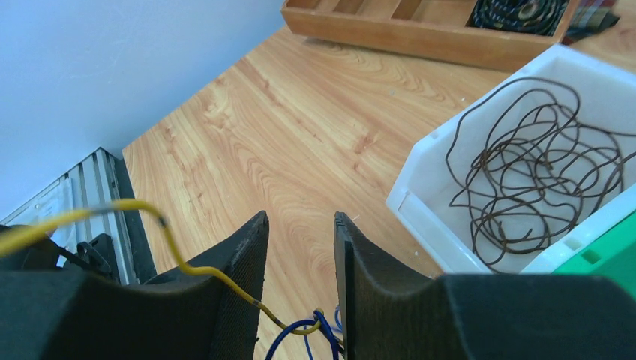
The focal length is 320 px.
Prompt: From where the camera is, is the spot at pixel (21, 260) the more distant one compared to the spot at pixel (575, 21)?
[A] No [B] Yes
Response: [A]

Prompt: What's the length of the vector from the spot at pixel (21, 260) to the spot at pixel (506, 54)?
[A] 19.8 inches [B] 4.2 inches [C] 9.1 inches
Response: [A]

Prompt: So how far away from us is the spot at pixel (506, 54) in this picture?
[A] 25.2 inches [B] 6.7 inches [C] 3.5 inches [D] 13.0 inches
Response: [D]

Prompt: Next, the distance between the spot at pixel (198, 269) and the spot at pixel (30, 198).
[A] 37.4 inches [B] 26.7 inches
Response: [B]

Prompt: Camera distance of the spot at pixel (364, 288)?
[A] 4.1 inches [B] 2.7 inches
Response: [B]

